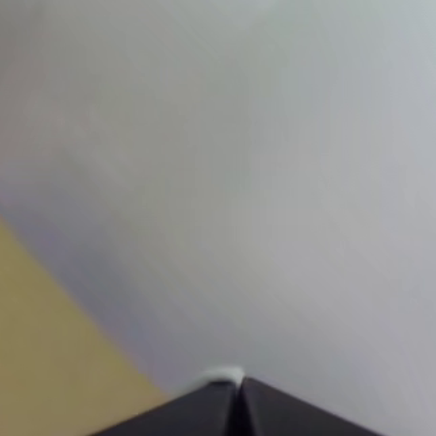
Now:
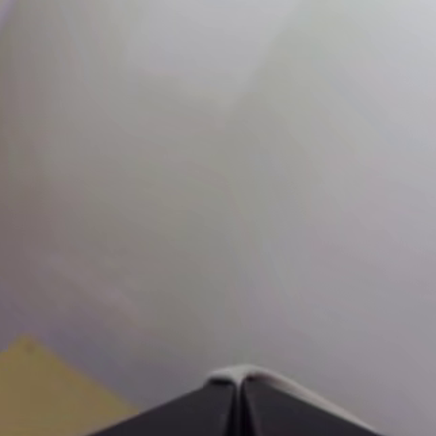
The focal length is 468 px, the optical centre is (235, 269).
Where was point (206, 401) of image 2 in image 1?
on the gripper
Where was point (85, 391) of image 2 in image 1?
[18, 267]
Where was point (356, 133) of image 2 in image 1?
[419, 66]
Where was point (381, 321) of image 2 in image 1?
[375, 283]
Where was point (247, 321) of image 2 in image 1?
[225, 235]
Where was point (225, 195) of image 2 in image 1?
[245, 84]
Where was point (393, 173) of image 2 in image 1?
out of view
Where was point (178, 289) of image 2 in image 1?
[157, 175]
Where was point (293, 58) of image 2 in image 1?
out of view
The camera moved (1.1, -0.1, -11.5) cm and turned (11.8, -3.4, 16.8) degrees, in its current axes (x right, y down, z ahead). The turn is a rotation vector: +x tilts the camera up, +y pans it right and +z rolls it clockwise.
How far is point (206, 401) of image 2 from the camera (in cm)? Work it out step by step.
In image 1: it moves with the camera, so can't triangulate
Depth by eye ≈ 8.5 cm
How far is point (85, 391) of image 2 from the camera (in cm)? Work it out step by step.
In image 1: (18, 267)
Lens distortion: too large to triangulate
Depth by eye ≈ 62.4 cm
